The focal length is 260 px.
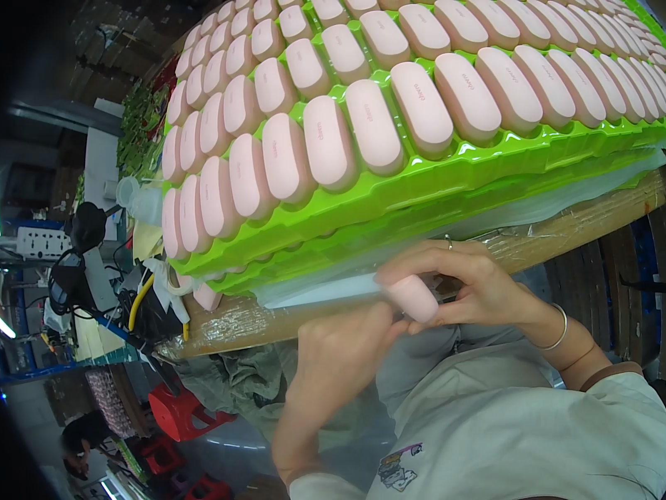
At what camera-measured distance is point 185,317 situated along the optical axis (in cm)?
34.1

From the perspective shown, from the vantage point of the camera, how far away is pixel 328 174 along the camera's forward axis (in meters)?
0.139

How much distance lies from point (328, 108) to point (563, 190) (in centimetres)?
21.2

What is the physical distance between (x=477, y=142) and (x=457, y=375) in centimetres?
34.2

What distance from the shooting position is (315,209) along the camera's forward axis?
155mm

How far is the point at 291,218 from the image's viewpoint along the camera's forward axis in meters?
0.161

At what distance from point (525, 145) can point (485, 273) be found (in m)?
0.093

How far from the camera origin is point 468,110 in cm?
11.1

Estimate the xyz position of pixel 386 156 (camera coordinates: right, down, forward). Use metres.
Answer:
(0.027, -0.050, 0.129)

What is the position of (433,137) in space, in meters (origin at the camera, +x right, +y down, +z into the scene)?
(0.052, -0.061, 0.120)

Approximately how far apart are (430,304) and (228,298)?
0.858 feet

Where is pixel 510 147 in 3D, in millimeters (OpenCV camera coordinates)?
(99, -61, 113)

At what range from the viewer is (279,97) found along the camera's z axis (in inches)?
6.13

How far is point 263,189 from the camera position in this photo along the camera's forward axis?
0.158 meters

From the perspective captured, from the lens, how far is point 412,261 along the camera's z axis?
164 mm

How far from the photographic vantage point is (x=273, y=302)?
27.6cm
